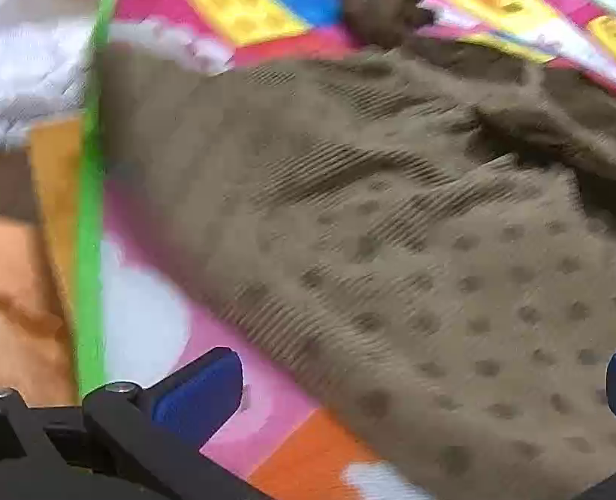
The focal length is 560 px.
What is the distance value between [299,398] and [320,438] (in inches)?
0.69

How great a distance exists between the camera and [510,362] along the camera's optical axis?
0.674 feet

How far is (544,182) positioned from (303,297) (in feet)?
0.531

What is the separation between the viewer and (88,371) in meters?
0.193

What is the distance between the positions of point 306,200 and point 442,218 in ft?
0.220

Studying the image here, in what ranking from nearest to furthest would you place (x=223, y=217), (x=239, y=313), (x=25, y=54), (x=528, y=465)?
(x=528, y=465)
(x=239, y=313)
(x=223, y=217)
(x=25, y=54)

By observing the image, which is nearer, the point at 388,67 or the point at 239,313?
the point at 239,313

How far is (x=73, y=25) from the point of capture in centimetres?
49.2

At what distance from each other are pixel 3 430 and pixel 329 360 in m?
0.135

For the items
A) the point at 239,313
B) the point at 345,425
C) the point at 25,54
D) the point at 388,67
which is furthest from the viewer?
the point at 25,54

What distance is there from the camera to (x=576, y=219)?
0.267 meters

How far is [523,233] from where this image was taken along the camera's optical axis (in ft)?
0.835

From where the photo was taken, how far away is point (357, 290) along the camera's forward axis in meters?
0.230

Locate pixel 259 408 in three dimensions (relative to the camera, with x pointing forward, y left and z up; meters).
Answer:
(0.194, 0.019, -0.056)

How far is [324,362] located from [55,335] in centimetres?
12.0

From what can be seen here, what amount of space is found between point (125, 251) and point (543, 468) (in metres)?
0.194

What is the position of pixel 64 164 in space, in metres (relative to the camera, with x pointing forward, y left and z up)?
(0.312, 0.148, 0.048)

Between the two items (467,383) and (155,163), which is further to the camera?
(155,163)

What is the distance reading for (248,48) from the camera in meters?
0.468

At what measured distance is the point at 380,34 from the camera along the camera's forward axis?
0.482 metres

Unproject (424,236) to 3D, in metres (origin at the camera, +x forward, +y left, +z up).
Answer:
(0.258, -0.054, 0.006)

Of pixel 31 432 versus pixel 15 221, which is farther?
pixel 15 221

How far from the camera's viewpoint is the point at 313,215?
0.266 metres
